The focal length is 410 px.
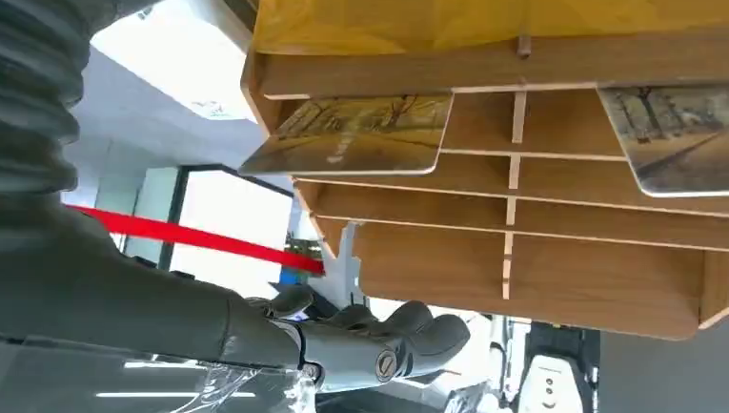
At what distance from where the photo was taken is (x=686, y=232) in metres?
0.175

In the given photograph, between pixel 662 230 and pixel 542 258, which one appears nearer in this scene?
pixel 662 230

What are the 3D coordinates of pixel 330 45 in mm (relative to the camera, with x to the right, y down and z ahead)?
(-14, -63, 162)

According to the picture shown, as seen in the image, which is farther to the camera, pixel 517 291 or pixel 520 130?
pixel 517 291

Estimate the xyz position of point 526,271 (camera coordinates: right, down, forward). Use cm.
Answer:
(10.0, 4.0, 25.6)

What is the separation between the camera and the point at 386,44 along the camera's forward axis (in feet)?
0.510

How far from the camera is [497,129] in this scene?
0.161 m

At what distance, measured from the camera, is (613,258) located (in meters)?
0.245

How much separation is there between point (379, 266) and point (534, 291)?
0.098 metres

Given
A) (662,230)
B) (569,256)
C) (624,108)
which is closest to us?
(624,108)

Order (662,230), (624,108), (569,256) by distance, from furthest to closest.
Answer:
(569,256)
(662,230)
(624,108)

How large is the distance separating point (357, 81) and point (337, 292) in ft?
4.470

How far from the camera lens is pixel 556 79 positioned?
0.436ft

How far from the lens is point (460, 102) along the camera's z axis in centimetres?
16.9

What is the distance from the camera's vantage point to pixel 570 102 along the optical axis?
0.513ft

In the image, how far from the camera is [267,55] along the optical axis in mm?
174

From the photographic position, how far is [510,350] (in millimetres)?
2129

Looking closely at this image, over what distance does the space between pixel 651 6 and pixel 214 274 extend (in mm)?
3641

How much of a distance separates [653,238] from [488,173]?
7.5cm

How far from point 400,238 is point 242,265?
3612 millimetres

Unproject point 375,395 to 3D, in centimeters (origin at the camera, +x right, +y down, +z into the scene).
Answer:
(20.8, 350.8, 760.5)

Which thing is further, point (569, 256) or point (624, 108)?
point (569, 256)
